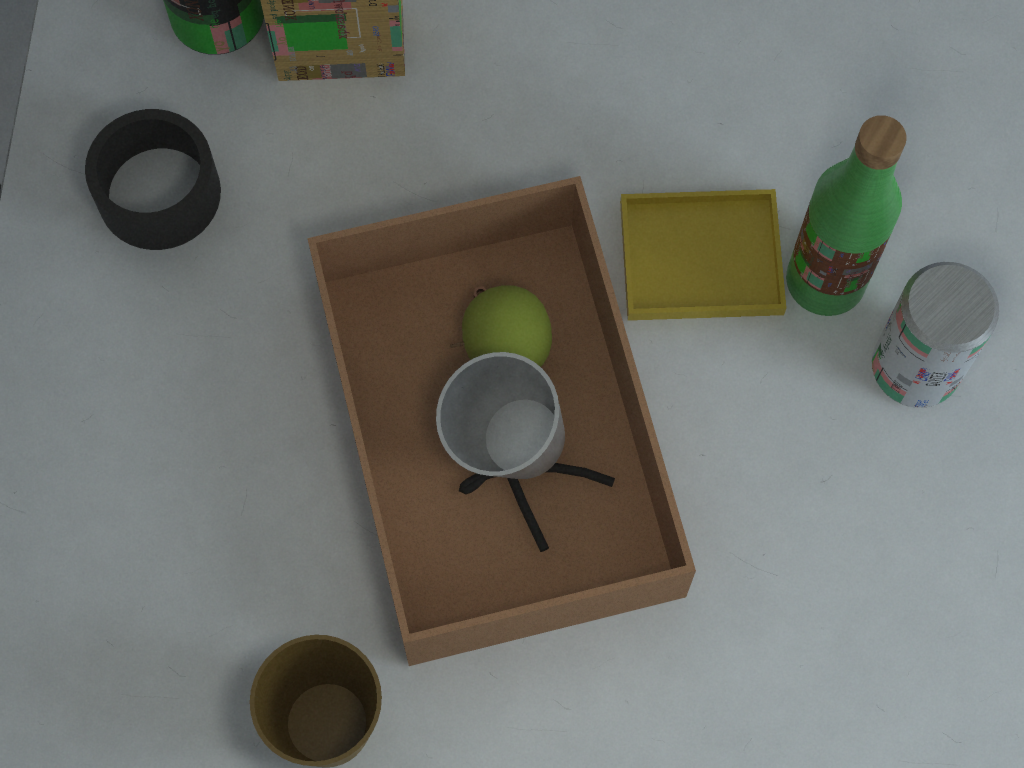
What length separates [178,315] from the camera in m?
1.442

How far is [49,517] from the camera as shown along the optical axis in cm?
139.0

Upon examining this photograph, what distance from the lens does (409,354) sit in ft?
4.690

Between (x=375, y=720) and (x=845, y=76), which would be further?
(x=845, y=76)

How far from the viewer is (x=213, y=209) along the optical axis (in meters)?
1.462

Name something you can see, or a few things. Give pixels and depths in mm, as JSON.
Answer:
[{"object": "can", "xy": [934, 334], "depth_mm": 1308}, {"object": "cup", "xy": [501, 417], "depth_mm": 1396}]

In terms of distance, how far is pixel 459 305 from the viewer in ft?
4.733

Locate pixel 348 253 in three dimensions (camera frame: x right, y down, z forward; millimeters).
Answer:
(-118, -94, 1411)

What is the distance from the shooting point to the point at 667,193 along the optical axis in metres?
1.463

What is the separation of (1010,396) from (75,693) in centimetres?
70.0

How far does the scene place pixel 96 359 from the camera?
1.430 metres

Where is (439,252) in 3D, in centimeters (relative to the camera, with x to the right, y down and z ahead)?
(-5.4, -9.8, 145.0)

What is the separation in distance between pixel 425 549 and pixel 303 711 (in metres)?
0.141

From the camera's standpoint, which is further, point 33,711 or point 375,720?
point 33,711

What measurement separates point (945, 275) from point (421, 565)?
414 millimetres

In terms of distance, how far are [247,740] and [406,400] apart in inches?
10.51

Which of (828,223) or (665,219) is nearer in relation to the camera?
(828,223)

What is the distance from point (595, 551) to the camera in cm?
137.9
